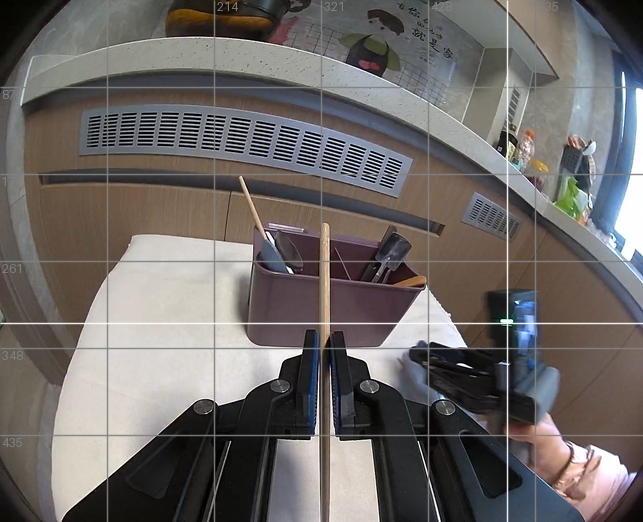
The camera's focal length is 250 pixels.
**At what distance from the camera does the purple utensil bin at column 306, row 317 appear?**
Roughly 9.5 inches from the viewpoint.

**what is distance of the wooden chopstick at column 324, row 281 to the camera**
Estimated at 5.2 inches.

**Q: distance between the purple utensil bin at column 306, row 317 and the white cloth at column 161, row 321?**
Somewhere around 6.6 inches.

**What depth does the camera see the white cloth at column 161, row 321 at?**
That's 9.2 inches.

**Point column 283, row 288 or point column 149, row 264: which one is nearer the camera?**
Point column 283, row 288, it seems.

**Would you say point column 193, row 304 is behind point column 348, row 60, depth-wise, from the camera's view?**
No.

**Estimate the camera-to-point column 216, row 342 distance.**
Around 9.6 inches.

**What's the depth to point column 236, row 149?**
Depth: 12.5 inches.

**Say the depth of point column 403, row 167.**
Depth: 15.6 inches.

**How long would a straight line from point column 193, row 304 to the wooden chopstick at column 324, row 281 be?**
8.4 inches

